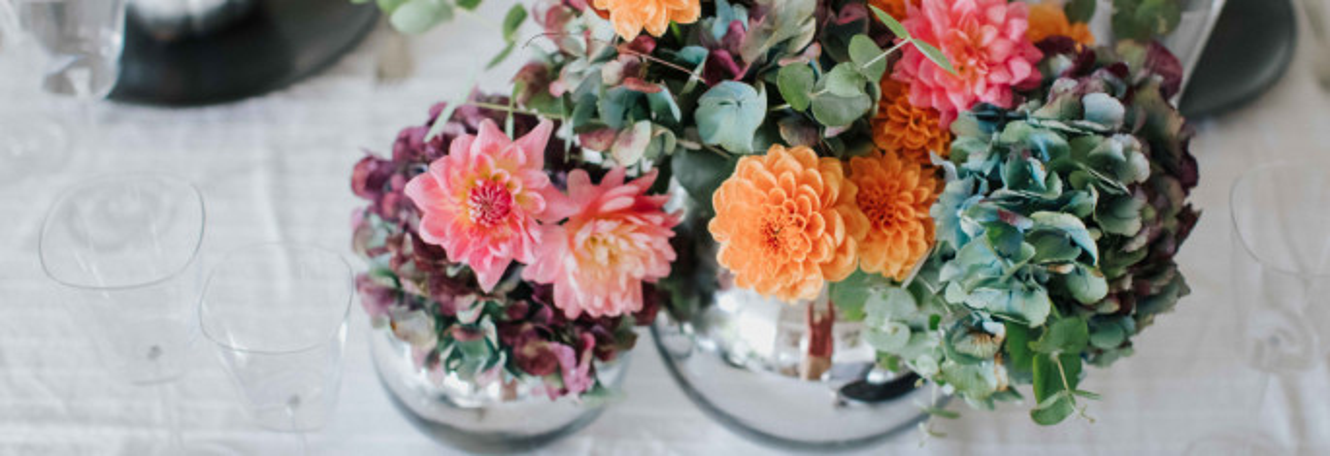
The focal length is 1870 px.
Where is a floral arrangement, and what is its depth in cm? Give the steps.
Pixel: (507, 251)
Edges: (352, 185), (655, 313)
Span in the image = sqrt((655 - 352)**2 + (313 - 185)**2) = 329 px
Real span ~ 18.1 cm
Depth = focal length * real span / span in the image = 1870 * 18.1 / 329 = 102.9 cm
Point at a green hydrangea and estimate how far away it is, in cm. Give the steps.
Pixel: (1049, 233)
Edges: (956, 392), (1162, 51)
Span in the image = sqrt((1162 - 956)**2 + (392 - 51)**2) = 398 px
Real span ~ 20.6 cm
Depth = focal length * real span / span in the image = 1870 * 20.6 / 398 = 96.8 cm
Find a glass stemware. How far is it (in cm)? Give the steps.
Pixel: (1282, 264)
Edges: (1282, 165), (1284, 373)
Span in the image = sqrt((1284 - 1282)**2 + (373 - 165)**2) = 208 px
Real span ~ 13.1 cm
Depth = focal length * real span / span in the image = 1870 * 13.1 / 208 = 117.8 cm
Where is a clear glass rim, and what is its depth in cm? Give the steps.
Pixel: (113, 179)
Edges: (39, 237), (206, 222)
Span in the image = sqrt((206 - 39)**2 + (237 - 222)**2) = 168 px
Real span ~ 9.8 cm
Depth = focal length * real span / span in the image = 1870 * 9.8 / 168 = 109.1 cm
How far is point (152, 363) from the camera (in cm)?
112.9
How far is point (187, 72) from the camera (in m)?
1.383
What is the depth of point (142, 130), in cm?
134.3
